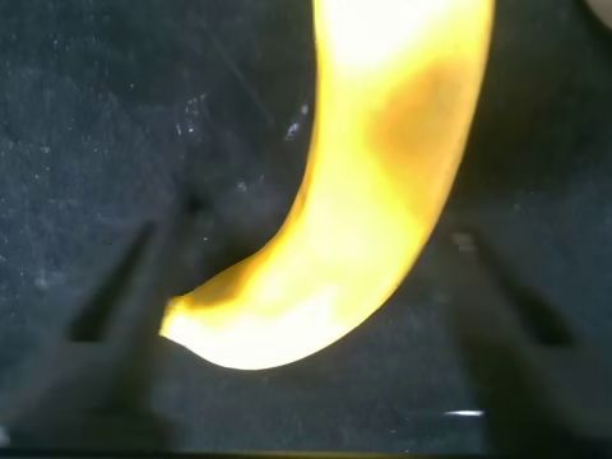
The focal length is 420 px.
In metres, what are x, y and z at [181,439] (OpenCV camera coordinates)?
(-0.057, 0.096, 0.184)

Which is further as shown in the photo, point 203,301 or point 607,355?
point 607,355

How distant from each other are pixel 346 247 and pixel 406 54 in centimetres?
3.9

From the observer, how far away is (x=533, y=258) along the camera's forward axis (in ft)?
0.457

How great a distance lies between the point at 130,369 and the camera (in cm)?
15.5

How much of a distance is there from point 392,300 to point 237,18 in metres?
0.100

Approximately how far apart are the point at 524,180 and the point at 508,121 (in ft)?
0.065

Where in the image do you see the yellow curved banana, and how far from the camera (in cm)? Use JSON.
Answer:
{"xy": [360, 205], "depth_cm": 8.4}

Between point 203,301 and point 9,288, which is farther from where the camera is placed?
point 9,288

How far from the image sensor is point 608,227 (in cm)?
13.4

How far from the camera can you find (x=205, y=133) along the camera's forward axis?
11.0 centimetres

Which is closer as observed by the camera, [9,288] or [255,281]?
[255,281]

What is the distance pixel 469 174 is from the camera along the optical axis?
0.123m

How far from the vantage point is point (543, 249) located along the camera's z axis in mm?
138

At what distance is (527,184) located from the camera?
125 millimetres

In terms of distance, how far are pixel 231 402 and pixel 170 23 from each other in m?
0.144

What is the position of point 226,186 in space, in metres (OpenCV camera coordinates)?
(-0.023, -0.012, 0.120)

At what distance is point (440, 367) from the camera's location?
16.2cm
